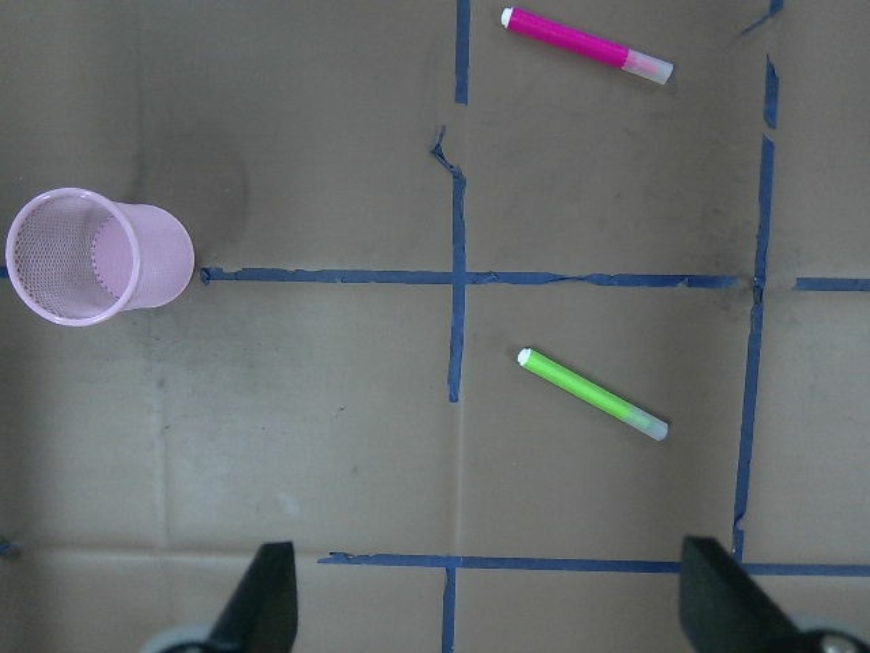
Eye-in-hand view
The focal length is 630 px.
Q1. How far do I need to slide sideways to line up with the pink pen near (585, 45), in m? Use a full sentence.
A1. Measured left/right from the fingertips, the pink pen near (585, 45) sits 0.097 m to the right.

Q2. Forward gap along the tool axis between gripper tips and the pink pen near (585, 45), in m? Use a full sentence.
A2. The approach-axis offset between the TCP and the pink pen near (585, 45) is 0.332 m.

Q3. by how far is the pink pen near (585, 45) above or below the gripper axis in the wrist cam image
Report lengths in m. Use a full sentence.
A3. From the hand camera's perspective, the pink pen near (585, 45) is offset from the gripper centerline by 0.239 m up.

